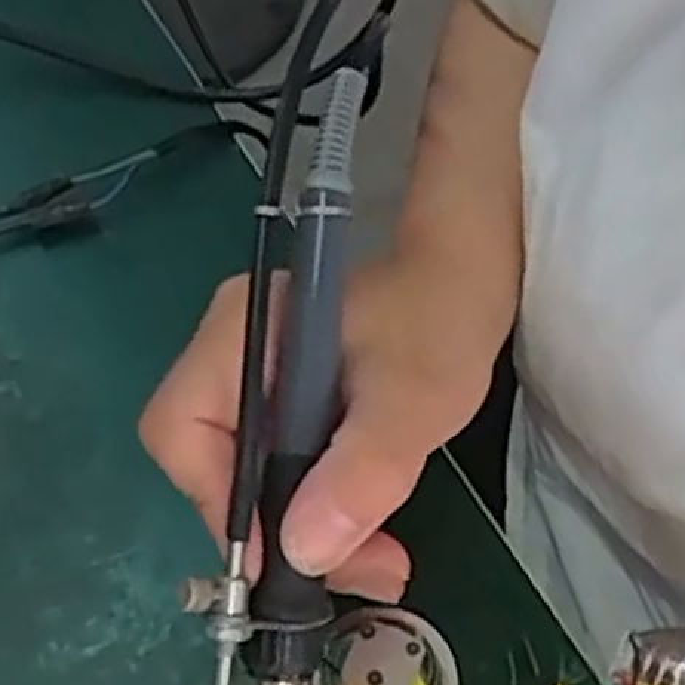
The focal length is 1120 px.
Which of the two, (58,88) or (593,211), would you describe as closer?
(593,211)

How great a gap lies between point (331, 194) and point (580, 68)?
74 mm

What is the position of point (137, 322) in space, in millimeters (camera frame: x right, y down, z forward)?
(-70, -7, 385)

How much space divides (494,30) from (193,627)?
0.215 metres

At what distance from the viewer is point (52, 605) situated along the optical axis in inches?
13.26

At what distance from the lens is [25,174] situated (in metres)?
0.394

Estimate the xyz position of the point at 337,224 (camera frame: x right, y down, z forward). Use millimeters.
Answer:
(-1, -29, 273)

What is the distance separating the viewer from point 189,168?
0.410 m

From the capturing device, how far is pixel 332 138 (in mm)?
278

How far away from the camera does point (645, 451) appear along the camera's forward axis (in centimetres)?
28.7

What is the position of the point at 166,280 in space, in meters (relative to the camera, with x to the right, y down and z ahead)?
(-0.062, -0.022, 0.397)

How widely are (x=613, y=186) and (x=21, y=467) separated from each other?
0.201 metres

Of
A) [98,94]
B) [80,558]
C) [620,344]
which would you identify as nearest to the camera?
[620,344]

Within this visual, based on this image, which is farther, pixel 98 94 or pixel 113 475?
pixel 98 94

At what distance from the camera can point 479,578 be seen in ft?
1.085

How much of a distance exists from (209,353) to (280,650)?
0.073 meters

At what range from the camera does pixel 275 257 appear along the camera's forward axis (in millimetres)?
271

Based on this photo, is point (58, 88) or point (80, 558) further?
point (58, 88)

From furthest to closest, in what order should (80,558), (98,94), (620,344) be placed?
(98,94) → (80,558) → (620,344)

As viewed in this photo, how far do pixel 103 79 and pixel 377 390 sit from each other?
21.3 cm

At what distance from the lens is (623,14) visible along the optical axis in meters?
0.267

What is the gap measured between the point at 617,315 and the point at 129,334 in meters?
0.174

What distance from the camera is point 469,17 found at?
389 mm
